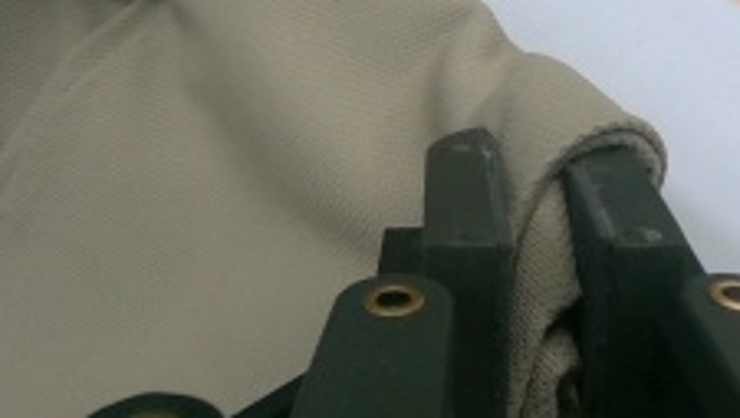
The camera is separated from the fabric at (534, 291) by 9.0cm.
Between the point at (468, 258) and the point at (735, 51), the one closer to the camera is the point at (468, 258).
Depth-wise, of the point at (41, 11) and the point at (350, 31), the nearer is the point at (350, 31).
